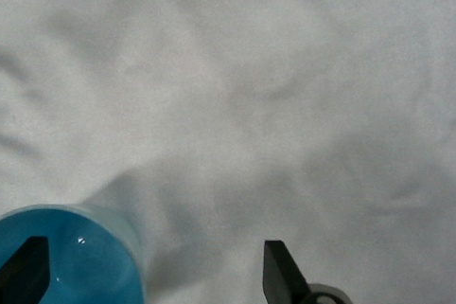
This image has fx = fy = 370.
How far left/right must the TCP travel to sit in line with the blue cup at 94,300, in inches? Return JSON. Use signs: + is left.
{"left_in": 1.5}
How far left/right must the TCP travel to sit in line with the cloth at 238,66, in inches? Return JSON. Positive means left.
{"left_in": -1.9}
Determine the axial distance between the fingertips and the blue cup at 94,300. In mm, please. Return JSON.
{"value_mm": 42}
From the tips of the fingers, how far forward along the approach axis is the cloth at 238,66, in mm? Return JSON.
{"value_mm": 77}
